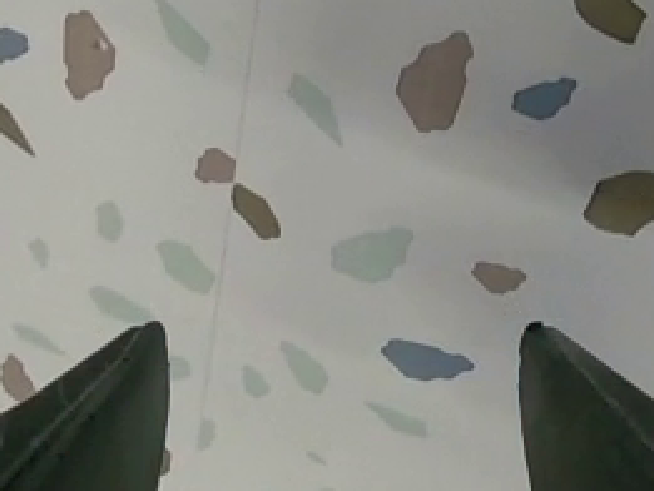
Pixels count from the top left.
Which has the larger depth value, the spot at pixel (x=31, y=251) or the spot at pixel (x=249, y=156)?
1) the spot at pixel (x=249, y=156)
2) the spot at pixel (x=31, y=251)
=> 2
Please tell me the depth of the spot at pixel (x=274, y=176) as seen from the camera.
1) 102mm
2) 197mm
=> 2
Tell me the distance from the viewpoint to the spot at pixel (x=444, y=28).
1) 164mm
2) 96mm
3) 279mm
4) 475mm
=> 1
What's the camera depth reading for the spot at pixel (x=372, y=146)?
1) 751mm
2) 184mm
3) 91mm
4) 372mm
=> 2
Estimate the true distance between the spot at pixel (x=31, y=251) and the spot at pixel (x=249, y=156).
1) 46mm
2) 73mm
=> 2
